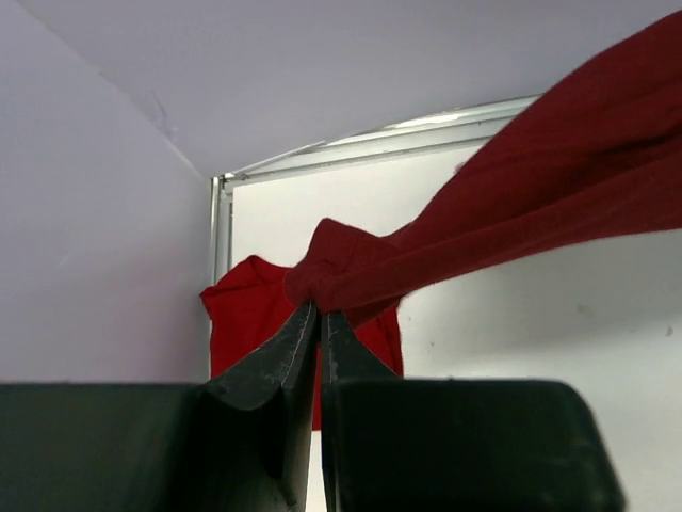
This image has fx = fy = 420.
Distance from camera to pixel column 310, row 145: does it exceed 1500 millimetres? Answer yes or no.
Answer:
no
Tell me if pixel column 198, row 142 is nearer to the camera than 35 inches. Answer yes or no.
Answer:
yes
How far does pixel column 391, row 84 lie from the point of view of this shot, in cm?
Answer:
56 centimetres
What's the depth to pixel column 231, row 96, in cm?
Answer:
55 centimetres
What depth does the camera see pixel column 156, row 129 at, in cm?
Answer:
60 centimetres
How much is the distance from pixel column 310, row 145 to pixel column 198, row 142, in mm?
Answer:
175 millimetres
